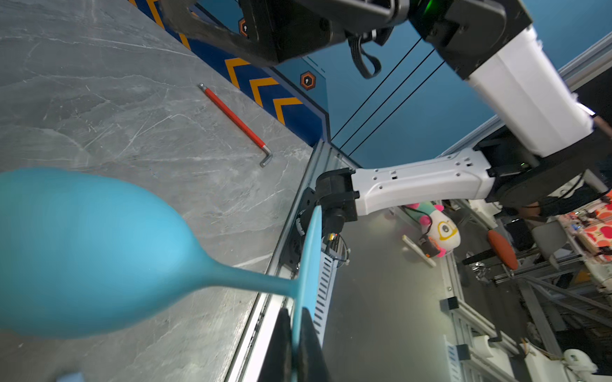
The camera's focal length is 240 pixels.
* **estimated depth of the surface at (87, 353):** 237 millimetres
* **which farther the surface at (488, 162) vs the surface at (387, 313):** The surface at (387, 313)
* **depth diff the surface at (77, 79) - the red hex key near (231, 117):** -160 millimetres
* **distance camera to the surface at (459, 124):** 594 millimetres
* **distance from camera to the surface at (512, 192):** 322 millimetres
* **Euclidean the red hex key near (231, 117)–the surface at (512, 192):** 516 millimetres
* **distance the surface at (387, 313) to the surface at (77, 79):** 712 millimetres
